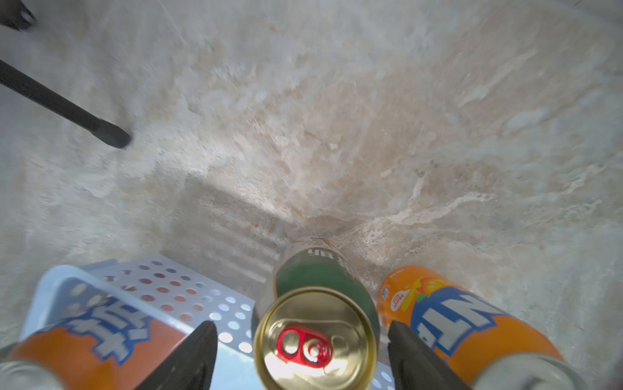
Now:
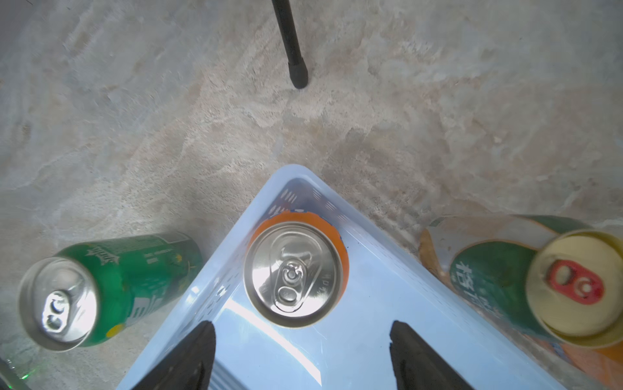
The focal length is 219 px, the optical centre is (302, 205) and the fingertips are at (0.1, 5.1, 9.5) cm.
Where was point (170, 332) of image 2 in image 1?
out of view
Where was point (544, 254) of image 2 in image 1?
[267, 323]
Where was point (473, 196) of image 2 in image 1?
[325, 210]
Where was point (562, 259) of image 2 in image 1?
[290, 324]
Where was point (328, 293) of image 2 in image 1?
out of view
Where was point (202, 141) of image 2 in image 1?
[43, 228]
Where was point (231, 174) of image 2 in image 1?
[81, 254]
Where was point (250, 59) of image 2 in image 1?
[67, 129]
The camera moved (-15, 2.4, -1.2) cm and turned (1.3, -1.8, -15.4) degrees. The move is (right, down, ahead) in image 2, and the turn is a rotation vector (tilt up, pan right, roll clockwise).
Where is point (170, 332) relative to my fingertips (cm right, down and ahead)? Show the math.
In image 1: out of view, so can't triangulate
Depth by eye: about 16.4 cm
Right of the camera: about -9.9 cm
Down from the camera: about 8.9 cm
Offset = (right, down, depth) - fingertips = (-9.9, 8.9, 16.4) - (0.1, 5.1, 9.5) = (-10.0, 3.8, 6.9) cm
Would the fingertips close on that exact spot? no
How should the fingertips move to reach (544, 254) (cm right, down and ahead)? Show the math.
In image 1: (267, 323)
Lens distortion: small
With the camera's turn undone = (267, 323) rotated by (-1.3, 1.8, 15.4) degrees = (243, 316)
Shift in x = 243 - 544 = -301 px
Pixels from centre = 243 - 302 = -59 px
Depth = (focal length * move right - pixels from centre * move ahead) / shift = (219 * (-15) - (-59) * (-1.2)) / (-301) = (-3285 - 70.8) / (-301) = -3355.8 / (-301) = 11.1 cm
Right of the camera: about 12.3 cm
Down from the camera: about 2.3 cm
Offset = (right, down, depth) - fingertips = (12.3, 2.3, 11.1) - (0.1, 5.1, 9.5) = (12.2, -2.8, 1.6) cm
Would the fingertips close on that exact spot? no
